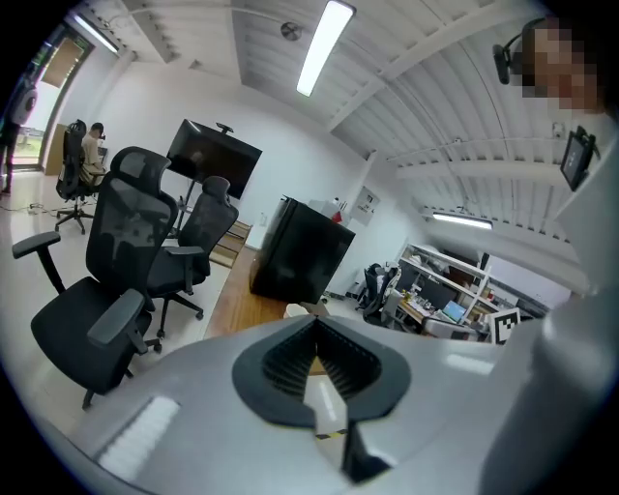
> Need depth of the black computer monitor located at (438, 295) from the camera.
195.8 cm
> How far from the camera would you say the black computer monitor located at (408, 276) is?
318.9 cm
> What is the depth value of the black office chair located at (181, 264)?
71.9 cm
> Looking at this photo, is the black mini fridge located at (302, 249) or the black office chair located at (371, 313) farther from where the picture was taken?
the black office chair
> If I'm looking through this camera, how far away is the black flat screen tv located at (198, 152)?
135.7 cm
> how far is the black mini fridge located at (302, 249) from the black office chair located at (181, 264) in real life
76.6 cm
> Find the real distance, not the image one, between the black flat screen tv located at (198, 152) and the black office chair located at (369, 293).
348.2 cm
